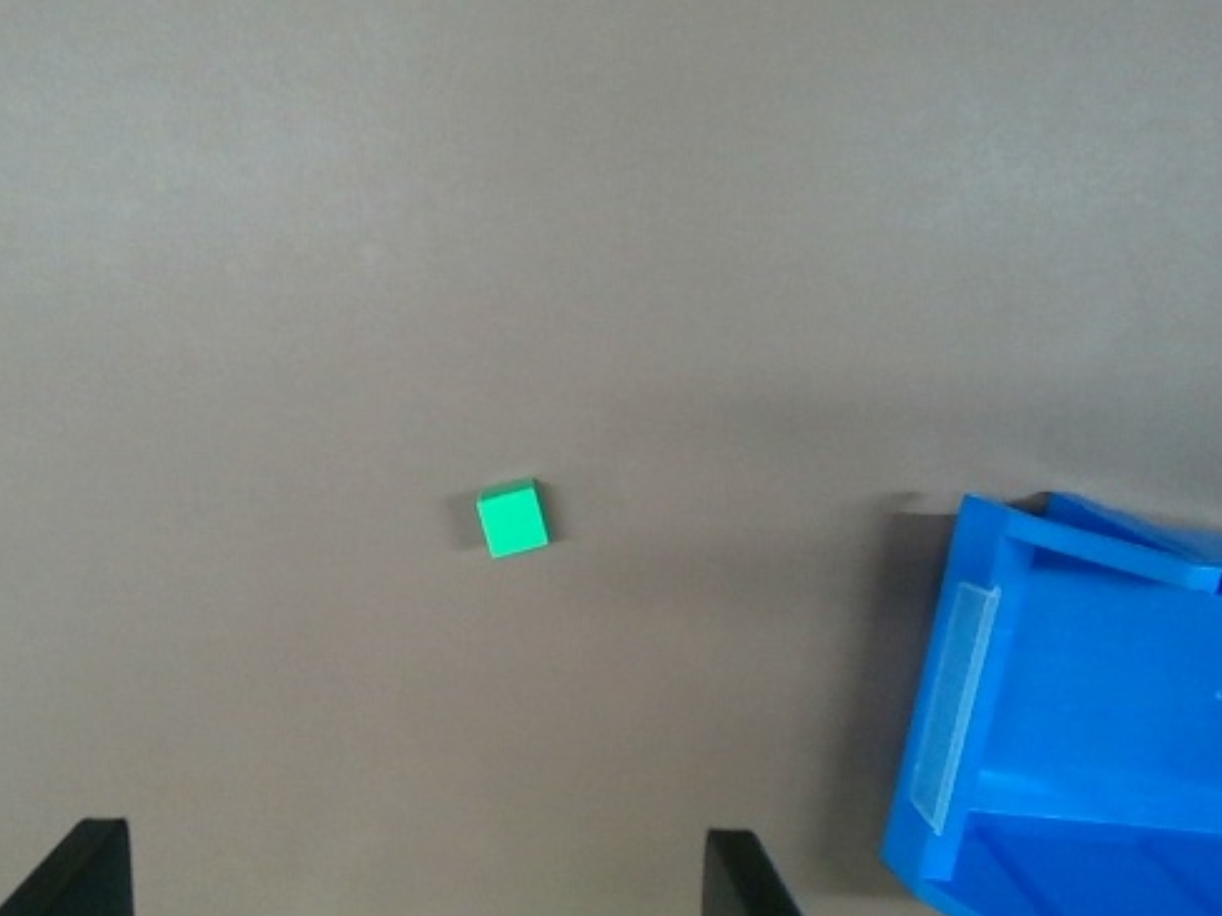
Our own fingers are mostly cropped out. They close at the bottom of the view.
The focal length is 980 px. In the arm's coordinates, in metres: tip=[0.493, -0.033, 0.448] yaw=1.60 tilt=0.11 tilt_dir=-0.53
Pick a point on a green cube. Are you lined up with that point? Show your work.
Green cube: at (515, 520)
Going straight down, the gripper lands at: (503, 498)
Error right in the image ≈ 0.008 m
Error up in the image ≈ -0.013 m
Image right, in the arm's axes = (cos(yaw), sin(yaw)) = (cos(1.60), sin(1.60)) = (-0.029, 1.000)
Image up, in the arm's axes = (-sin(yaw), cos(yaw)) = (-1.000, -0.029)
Move = error right × image right + error up × image up = 0.008 × (-0.029, 1.000) + (-0.013) × (-1.000, -0.029) = (0.013, 0.008) m
Target = tip + move = (0.493, -0.033) + (0.013, 0.008) = (0.506, -0.025) m
Distance to move = √(0.013² + 0.008²) = 0.015 m
Lined up (within 0.02 m)? 0.015 < 0.02, so yes
